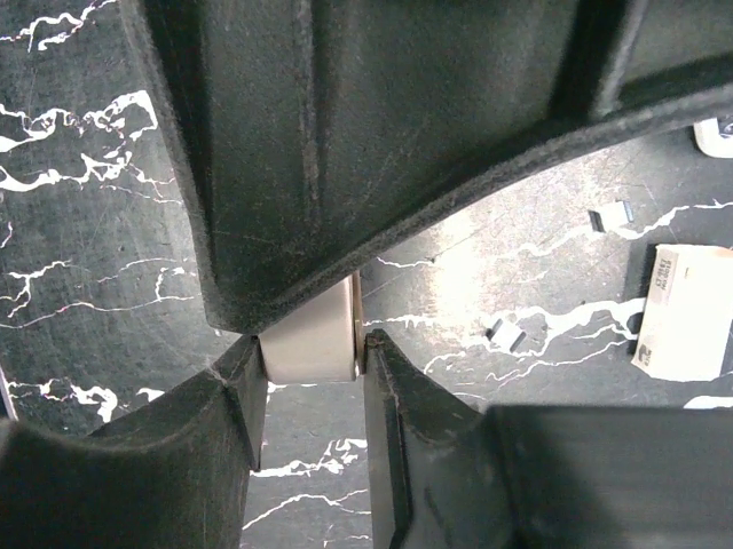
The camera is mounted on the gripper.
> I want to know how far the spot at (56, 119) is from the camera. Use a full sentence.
Looking through the camera, the spot at (56, 119) is about 21.0 cm away.
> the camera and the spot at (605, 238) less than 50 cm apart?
Yep.
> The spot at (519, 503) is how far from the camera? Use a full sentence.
Relative to the camera, the spot at (519, 503) sits at a depth of 3.1 cm.
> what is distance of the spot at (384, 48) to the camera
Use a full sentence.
The spot at (384, 48) sits 7.0 cm from the camera.
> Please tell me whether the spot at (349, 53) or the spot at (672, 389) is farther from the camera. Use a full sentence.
Depth comparison of the spot at (349, 53) and the spot at (672, 389): the farther is the spot at (672, 389).
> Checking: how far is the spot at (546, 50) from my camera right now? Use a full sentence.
In this image, the depth of the spot at (546, 50) is roughly 6.6 cm.
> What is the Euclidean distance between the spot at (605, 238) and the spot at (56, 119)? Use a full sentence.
The straight-line distance between the spot at (605, 238) and the spot at (56, 119) is 24.5 cm.
